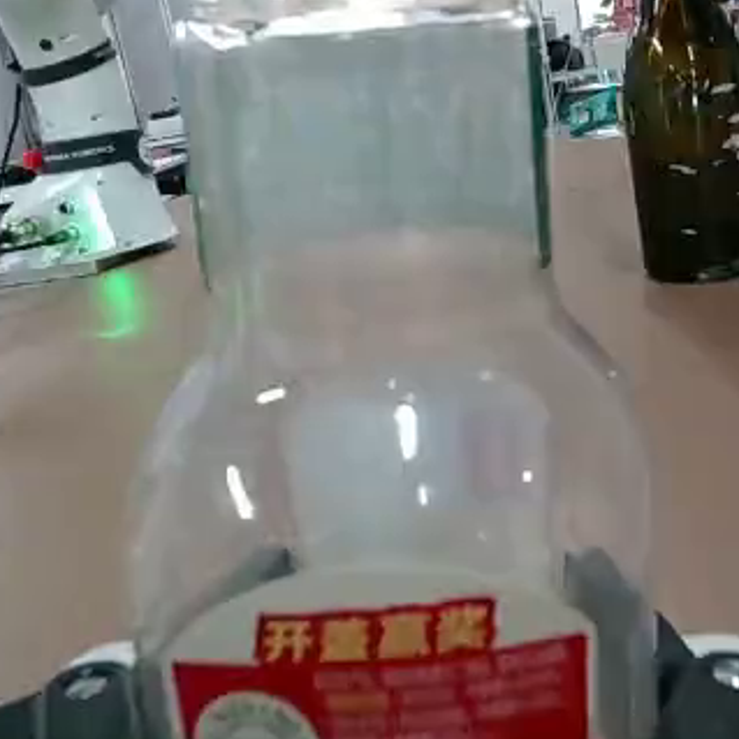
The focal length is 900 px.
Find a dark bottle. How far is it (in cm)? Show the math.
Pixel: (689, 93)
Edge pixels: (628, 54), (738, 43)
Span in the image = sqrt((738 - 628)^2 + (54 - 43)^2) = 111 px
Actual span ≈ 7.1 cm
Distance = focal length * actual span / span in the image = 900 * 7.1 / 111 = 57.6 cm
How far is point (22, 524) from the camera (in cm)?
40.3
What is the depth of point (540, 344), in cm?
11.4
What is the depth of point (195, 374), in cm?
11.8
